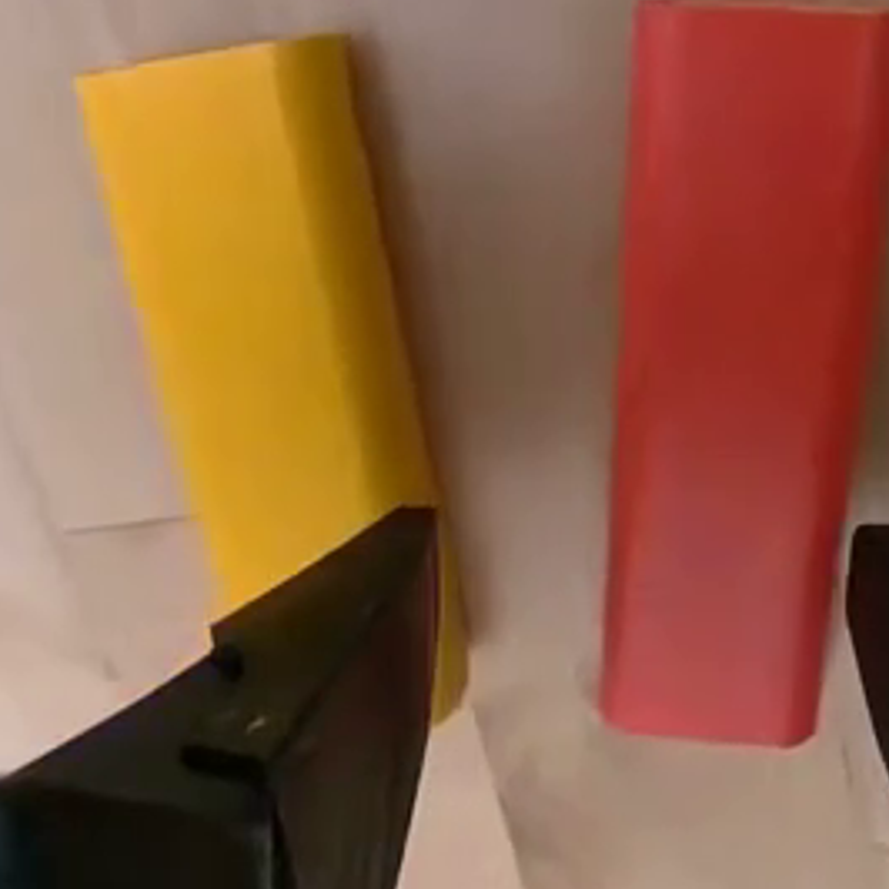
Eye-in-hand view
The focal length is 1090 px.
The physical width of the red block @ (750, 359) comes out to two centimetres.
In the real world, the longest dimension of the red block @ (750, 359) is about seven centimetres.
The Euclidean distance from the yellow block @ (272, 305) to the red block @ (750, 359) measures five centimetres.
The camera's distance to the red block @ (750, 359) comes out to ten centimetres.
